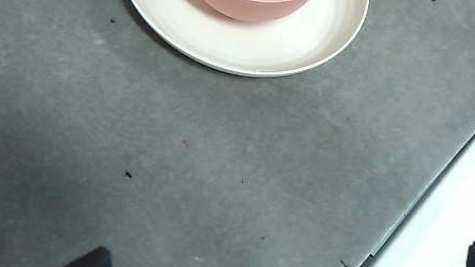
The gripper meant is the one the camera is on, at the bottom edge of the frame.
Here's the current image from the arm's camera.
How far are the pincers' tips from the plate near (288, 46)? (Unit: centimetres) 28.6 centimetres
